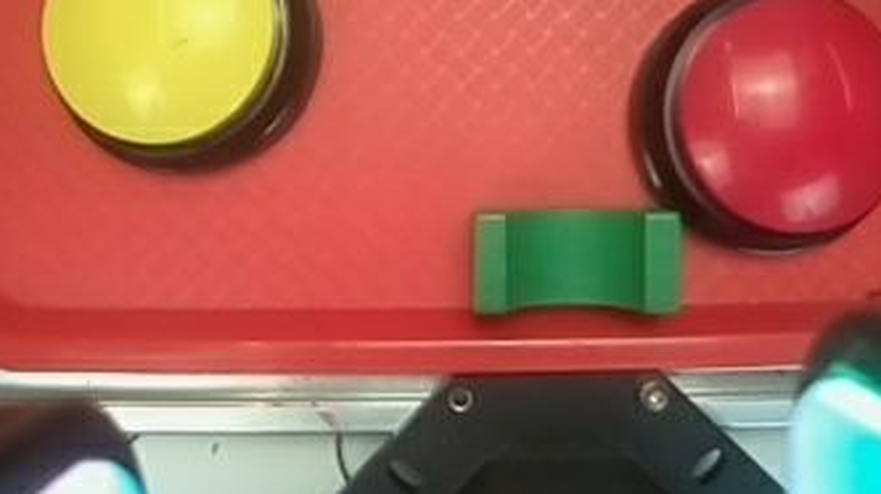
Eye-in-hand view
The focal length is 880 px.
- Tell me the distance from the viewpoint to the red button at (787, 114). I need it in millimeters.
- 252 mm.
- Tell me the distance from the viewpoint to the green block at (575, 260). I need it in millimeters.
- 274 mm.
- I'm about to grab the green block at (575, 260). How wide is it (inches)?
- 1.2 in.
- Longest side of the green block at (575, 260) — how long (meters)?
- 0.061 m.
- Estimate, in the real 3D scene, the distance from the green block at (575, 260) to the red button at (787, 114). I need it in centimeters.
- 7.8 cm.
